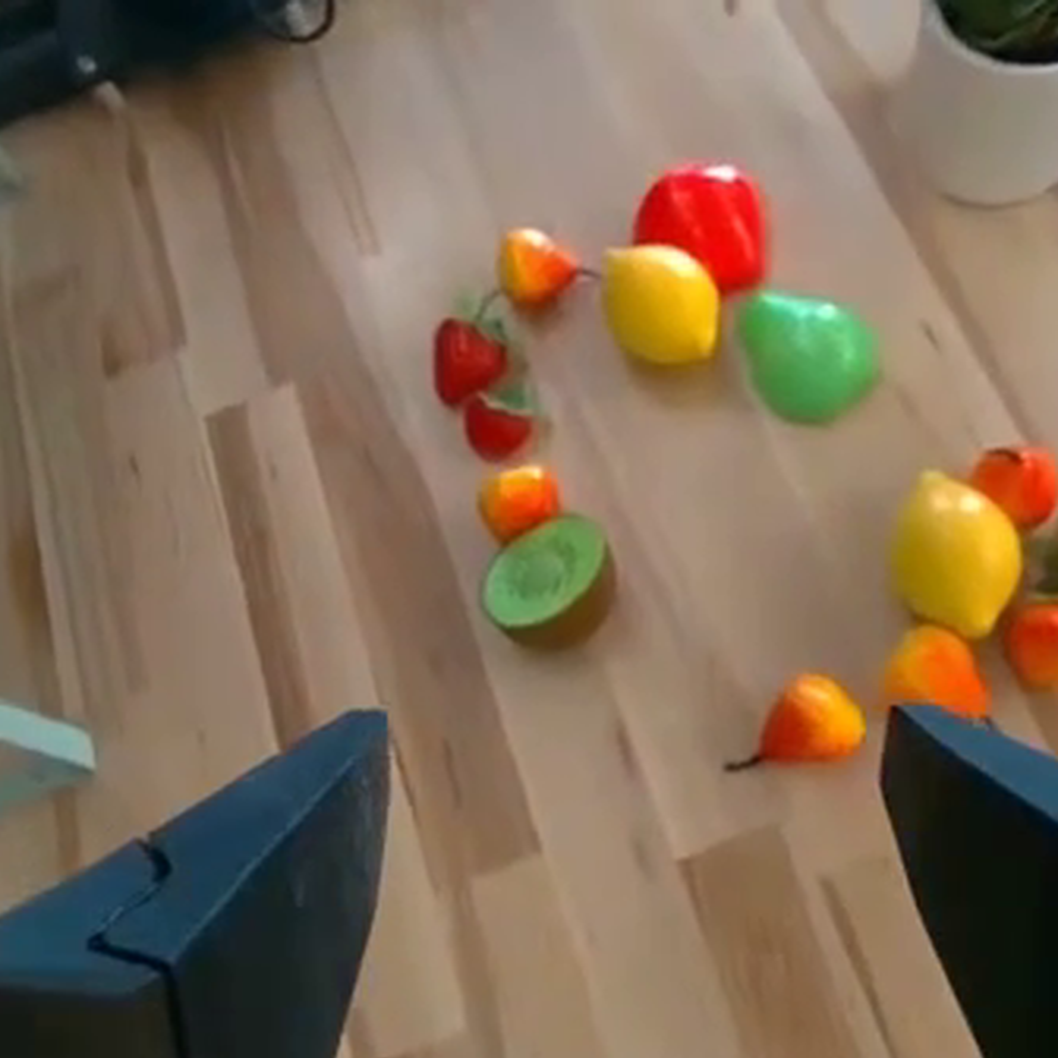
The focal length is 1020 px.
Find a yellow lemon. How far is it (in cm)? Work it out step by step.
Pixel: (659, 297)
Endpoints: (662, 247), (662, 363)
Size in pixels = 363 - 247 = 116 px
Real size ≈ 4.4 cm
Distance = focal length · real size / size in pixels = 1020 · 4.4 / 116 = 38.7 cm
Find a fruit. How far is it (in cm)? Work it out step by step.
Pixel: (955, 552)
Endpoints: (926, 619), (982, 496)
Size in pixels = √((982 - 926)² + (619 - 496)²) = 135 px
Real size ≈ 4.6 cm
Distance = focal length · real size / size in pixels = 1020 · 4.6 / 135 = 34.8 cm
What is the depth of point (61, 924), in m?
0.061
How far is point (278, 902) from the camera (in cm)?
7.2
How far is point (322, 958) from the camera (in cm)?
8.3
